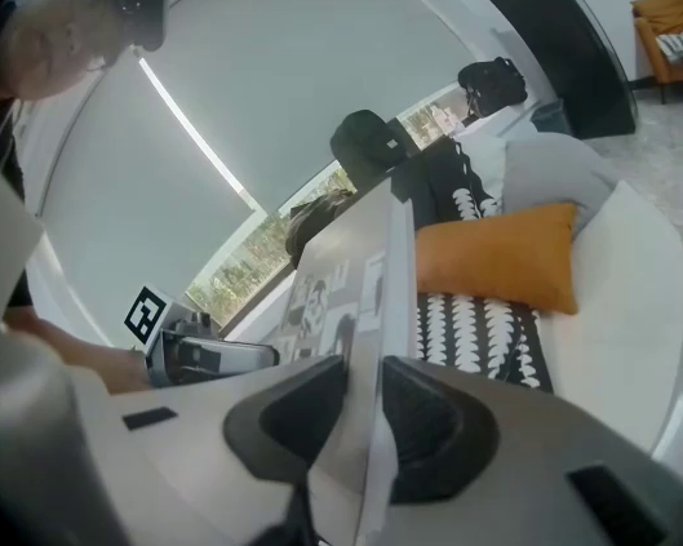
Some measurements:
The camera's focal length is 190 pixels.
Query: The spot at pixel (473, 399) is how far from the camera?
1: 36 mm 2: 78 mm 3: 115 mm 4: 53 mm
Result: 4
Query: distance from camera to the spot at pixel (264, 190)?
1: 1146 mm 2: 1950 mm
Result: 1
Query: distance camera the spot at pixel (244, 151)
1: 336 mm 2: 1137 mm 3: 183 mm 4: 618 mm
Result: 2
Query: Find out if the spot at pixel (203, 172) is farther than 2000 mm from the camera
1: Yes 2: No
Result: 2
Query: Can you tell me which is farther away, the spot at pixel (291, 414) or the spot at pixel (342, 334)?
1: the spot at pixel (342, 334) 2: the spot at pixel (291, 414)
Result: 1
Query: The spot at pixel (316, 185) and the spot at pixel (291, 414): distance?
1: 1235 mm 2: 2198 mm 3: 6963 mm 4: 3912 mm
Result: 1
